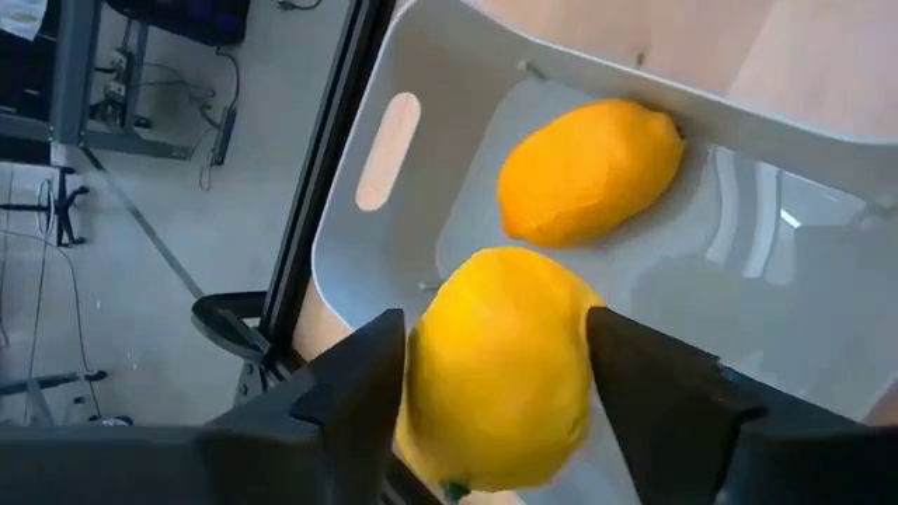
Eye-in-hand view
[request] If the robot picked up the yellow lemon at pixel (500,368) and carried it over to the orange lemon at pixel (590,167), would it move up or down in the image?
[reply] up
[request] Does a move to the right take the gripper away from the orange lemon at pixel (590,167)? Write 1 for yes and 0 for no.
[reply] 0
[request] The yellow lemon at pixel (500,368) doesn't move, so does the orange lemon at pixel (590,167) have to travel farther from the camera or closer to the camera to get to it?
[reply] closer
